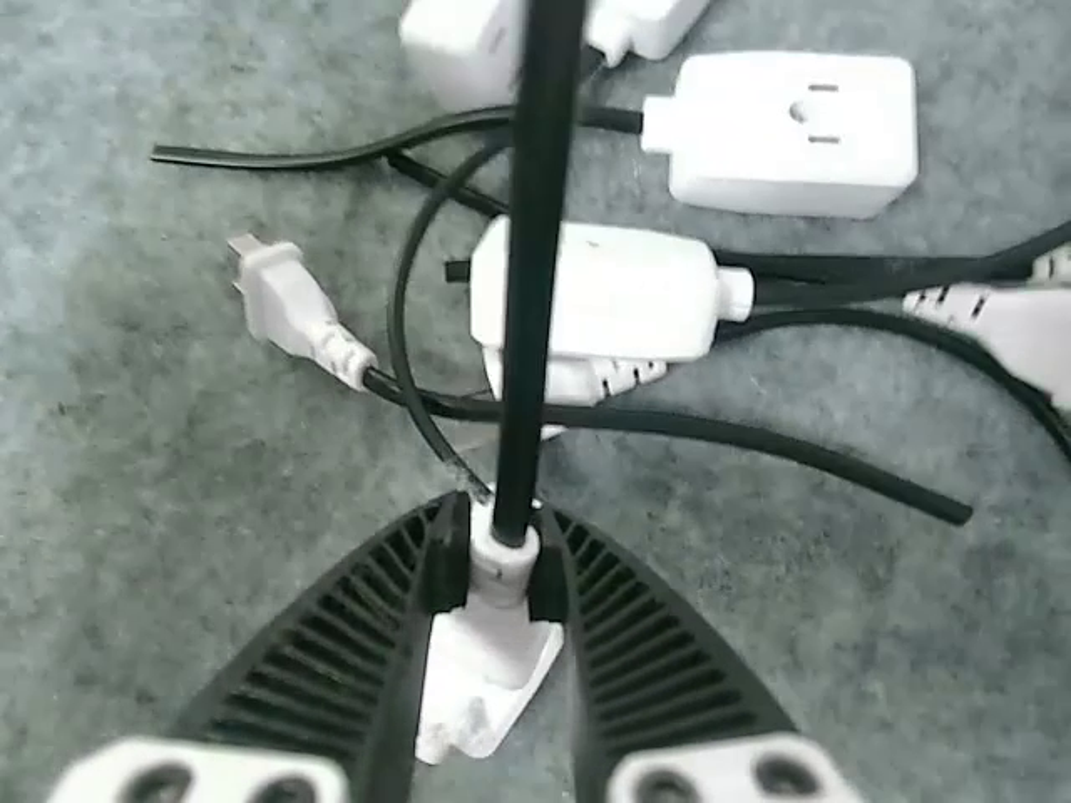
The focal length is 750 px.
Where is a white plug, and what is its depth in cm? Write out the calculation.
Location: (763, 132)
Endpoints: (645, 126), (917, 139)
Apparent size = √((917 - 645)² + (139 - 126)²) = 272 px
Actual size ≈ 5.6 cm
Distance = focal length · actual size / apparent size = 750 · 5.6 / 272 = 15.4 cm
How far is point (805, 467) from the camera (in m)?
0.166
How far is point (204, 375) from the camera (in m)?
0.189
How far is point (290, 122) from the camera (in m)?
0.200
